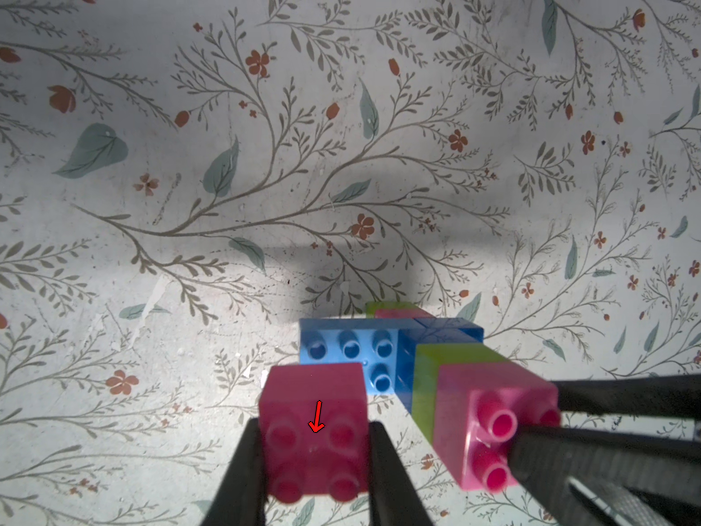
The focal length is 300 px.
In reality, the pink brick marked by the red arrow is 2.9 centimeters wide.
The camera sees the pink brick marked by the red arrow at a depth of 8.3 centimeters.
